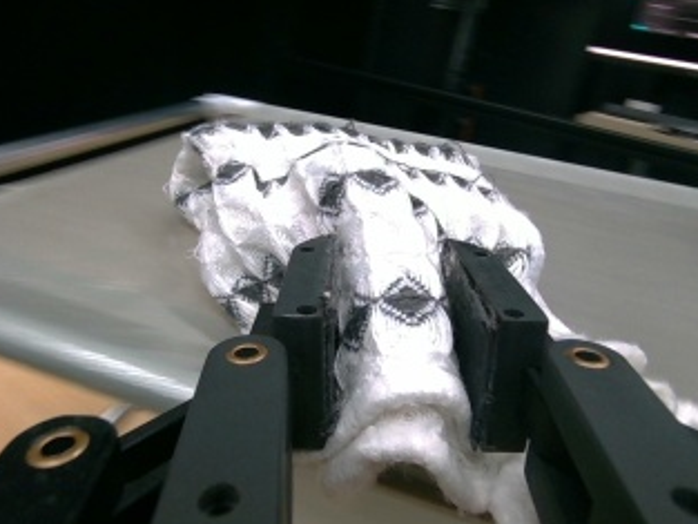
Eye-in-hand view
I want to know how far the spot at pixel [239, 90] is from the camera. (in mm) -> Roughly 1501 millimetres.
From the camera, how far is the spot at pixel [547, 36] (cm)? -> Roughly 151.0 centimetres.
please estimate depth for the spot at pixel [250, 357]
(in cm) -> Roughly 7.2 centimetres.
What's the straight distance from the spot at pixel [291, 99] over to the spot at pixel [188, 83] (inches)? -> Roughly 11.9 inches.
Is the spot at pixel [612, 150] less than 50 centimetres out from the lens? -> No.
